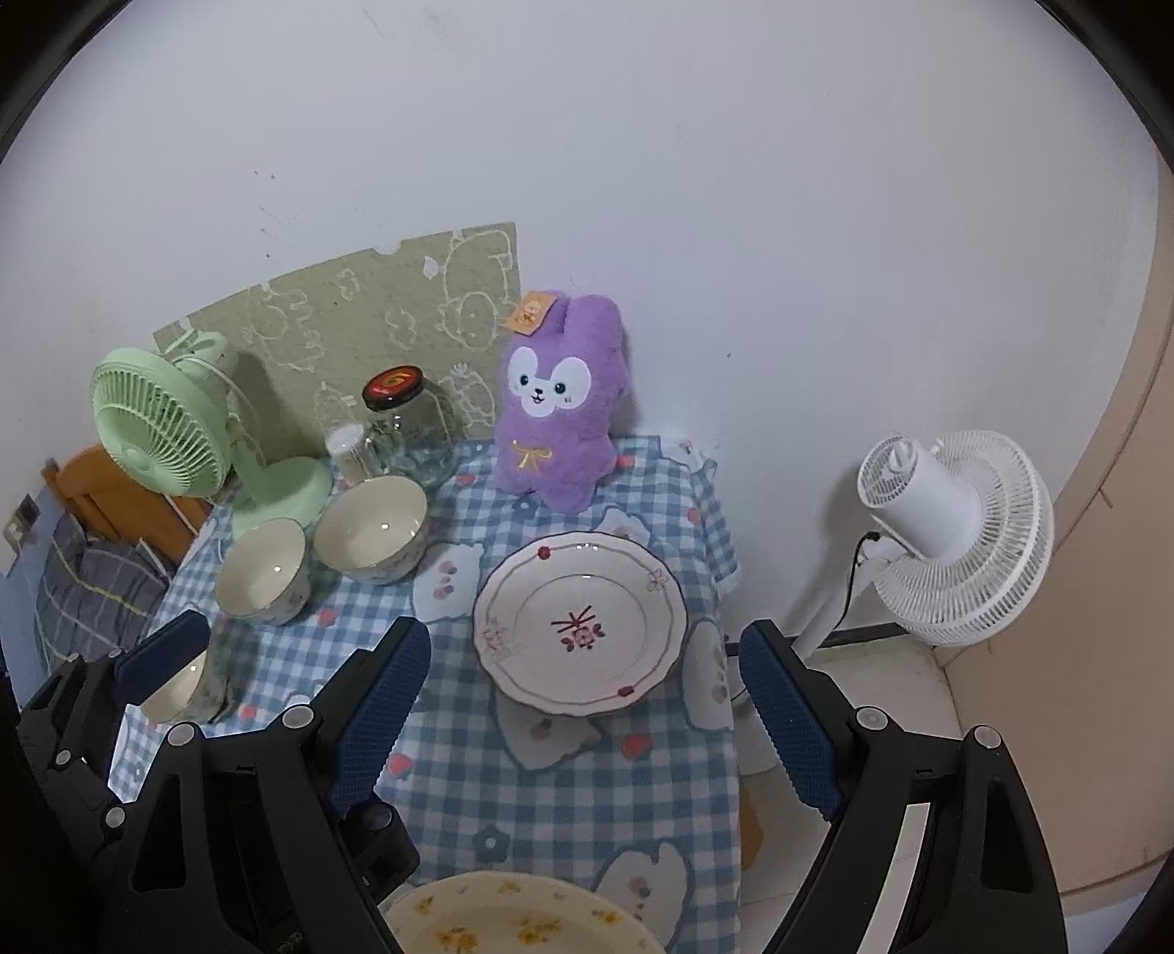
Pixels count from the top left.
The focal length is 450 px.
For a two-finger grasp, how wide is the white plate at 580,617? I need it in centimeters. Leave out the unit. 17.7
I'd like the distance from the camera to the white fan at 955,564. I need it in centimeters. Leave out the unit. 40.5
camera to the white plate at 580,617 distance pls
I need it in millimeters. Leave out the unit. 396
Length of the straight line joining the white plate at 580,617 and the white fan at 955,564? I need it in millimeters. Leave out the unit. 451
